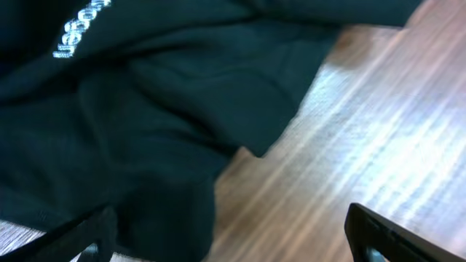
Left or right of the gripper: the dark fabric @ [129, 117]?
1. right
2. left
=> 2.
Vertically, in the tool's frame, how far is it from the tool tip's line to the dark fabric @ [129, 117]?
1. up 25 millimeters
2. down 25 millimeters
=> 1.
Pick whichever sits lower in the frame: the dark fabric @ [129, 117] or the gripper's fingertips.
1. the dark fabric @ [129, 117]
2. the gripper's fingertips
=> 2.
